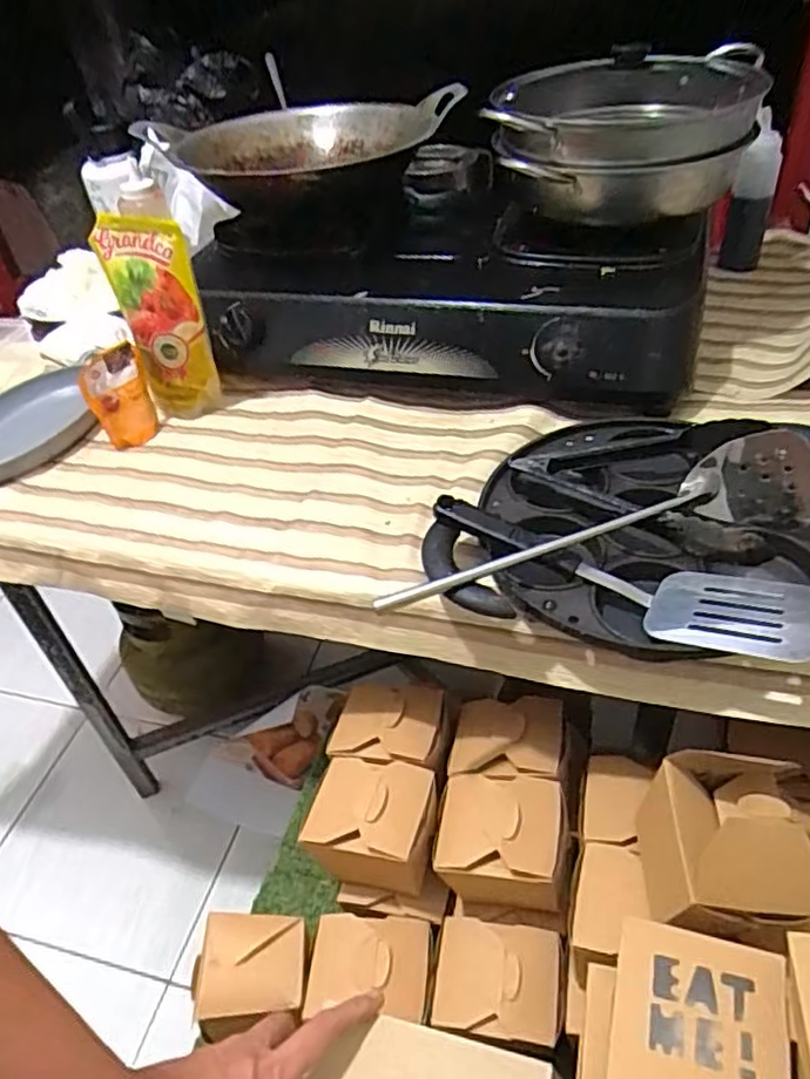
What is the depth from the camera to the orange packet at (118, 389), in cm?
78.4
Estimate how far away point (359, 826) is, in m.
0.609
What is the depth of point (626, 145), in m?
0.713
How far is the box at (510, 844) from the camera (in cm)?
61.9
